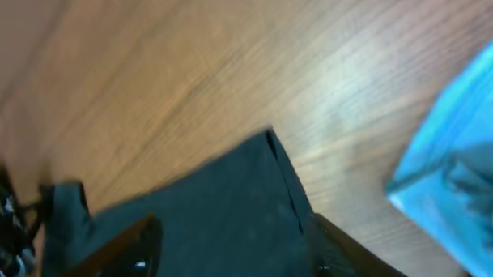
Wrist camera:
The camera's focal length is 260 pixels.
lateral correction for the cloth located at (439, 186): Right
forward distance from fingertips along the gripper's pointing direction to the cloth located at (439, 186): 3.1 inches
